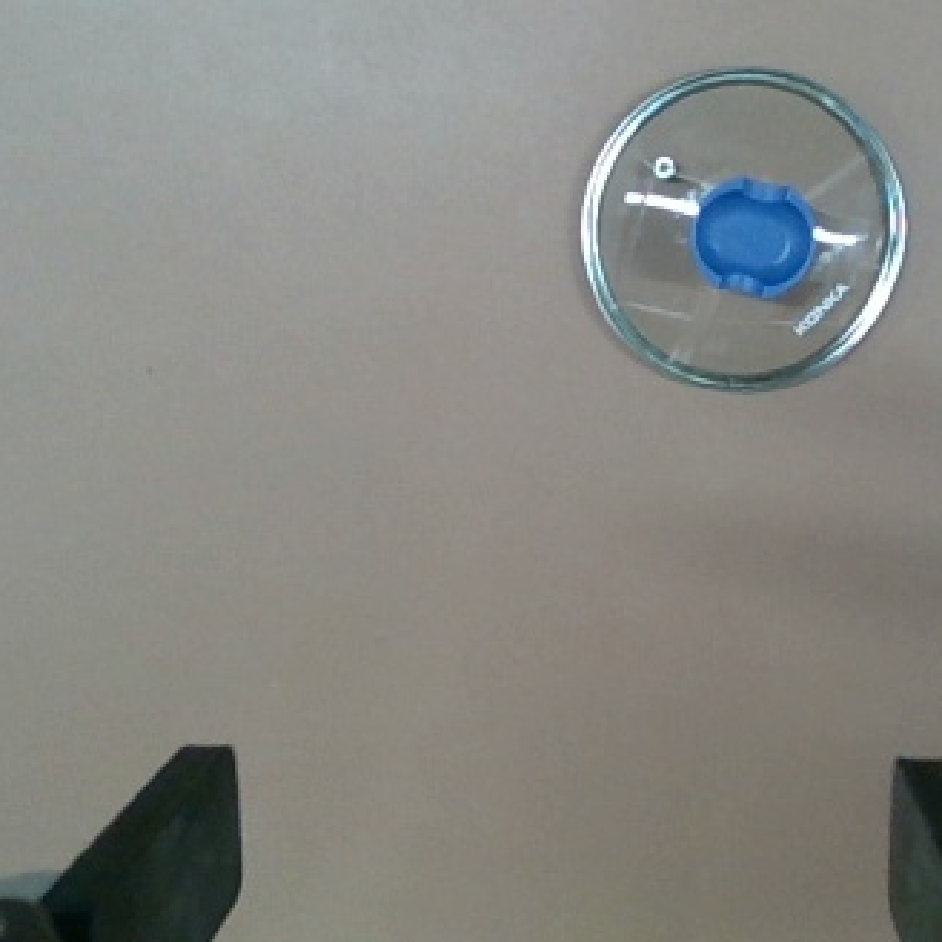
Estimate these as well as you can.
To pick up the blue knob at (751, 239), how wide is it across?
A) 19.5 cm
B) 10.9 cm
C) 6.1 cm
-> C)
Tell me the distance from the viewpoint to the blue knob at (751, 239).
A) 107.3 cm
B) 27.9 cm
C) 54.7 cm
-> C)
